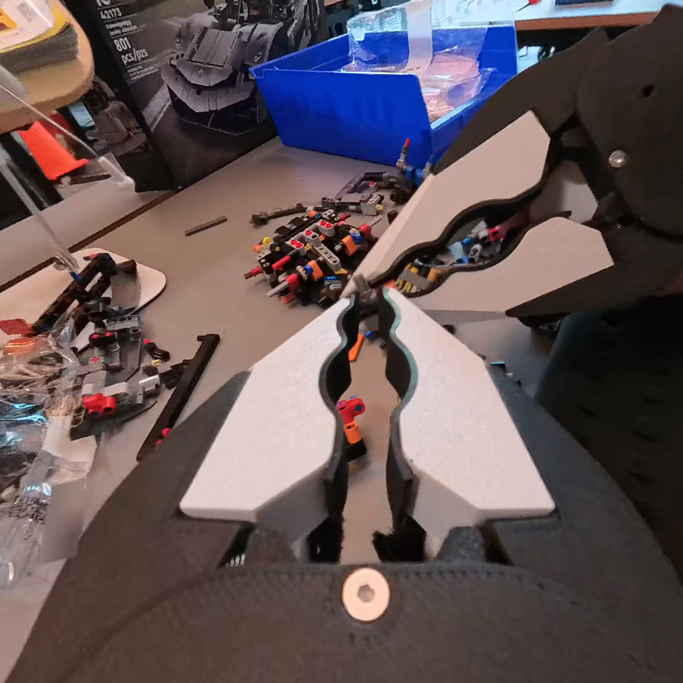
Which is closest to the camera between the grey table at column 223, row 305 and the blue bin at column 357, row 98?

the grey table

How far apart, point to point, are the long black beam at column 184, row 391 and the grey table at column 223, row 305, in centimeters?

9.8 cm

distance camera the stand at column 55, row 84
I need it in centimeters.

27.4 cm

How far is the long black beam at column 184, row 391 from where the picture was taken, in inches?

10.2 in

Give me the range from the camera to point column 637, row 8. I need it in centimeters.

108.9 cm

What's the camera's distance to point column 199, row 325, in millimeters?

319 mm

